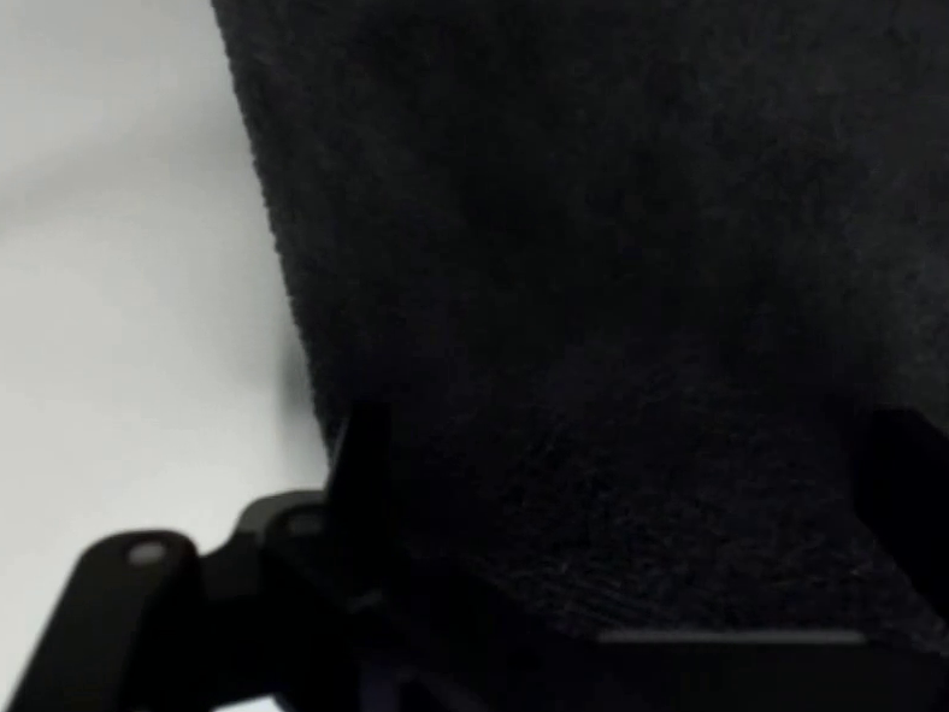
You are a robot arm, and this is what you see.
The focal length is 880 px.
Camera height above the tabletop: 6.8 inches.
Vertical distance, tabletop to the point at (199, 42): 0.0 inches.
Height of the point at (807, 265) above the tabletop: 0.6 inches.
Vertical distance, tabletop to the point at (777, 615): 1.7 inches.
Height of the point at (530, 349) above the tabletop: 0.6 inches.
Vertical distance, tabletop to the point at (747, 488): 1.2 inches.
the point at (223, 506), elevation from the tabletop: 0.0 inches.
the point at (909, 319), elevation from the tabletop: 0.8 inches.
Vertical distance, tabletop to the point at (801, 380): 0.9 inches.
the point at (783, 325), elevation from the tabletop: 0.7 inches.
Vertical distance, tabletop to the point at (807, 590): 1.6 inches.
